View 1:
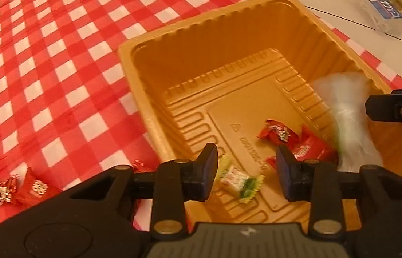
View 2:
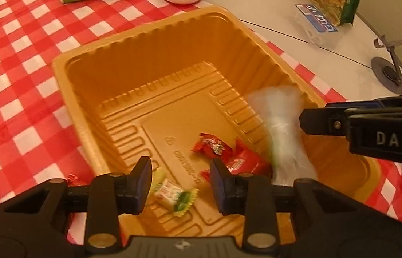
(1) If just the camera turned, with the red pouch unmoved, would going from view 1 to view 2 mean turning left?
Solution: no
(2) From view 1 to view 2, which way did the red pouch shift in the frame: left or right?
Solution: left
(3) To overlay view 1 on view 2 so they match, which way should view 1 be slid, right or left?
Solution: left
